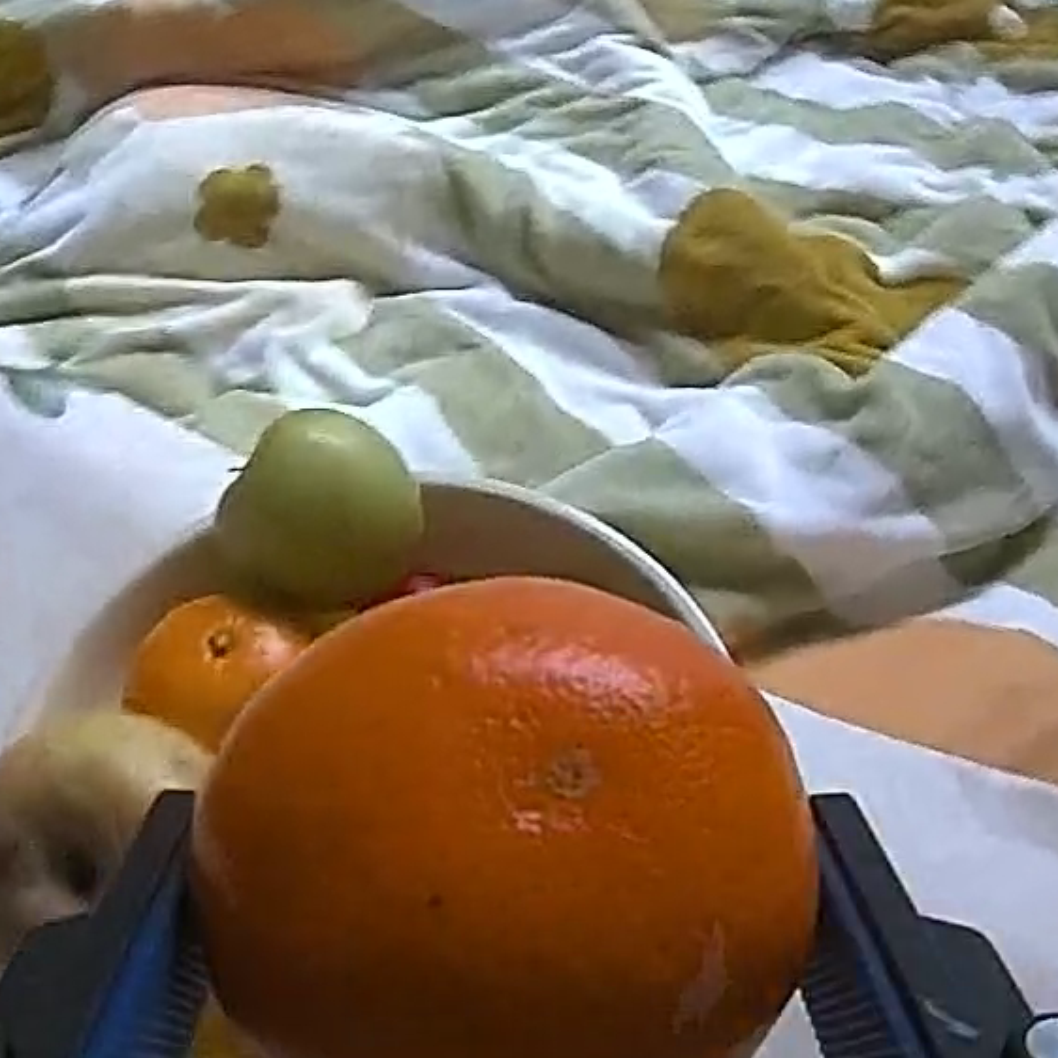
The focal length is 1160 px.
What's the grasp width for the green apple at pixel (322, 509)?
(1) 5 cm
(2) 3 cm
1
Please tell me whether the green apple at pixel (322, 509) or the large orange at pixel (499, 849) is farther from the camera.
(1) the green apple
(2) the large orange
1
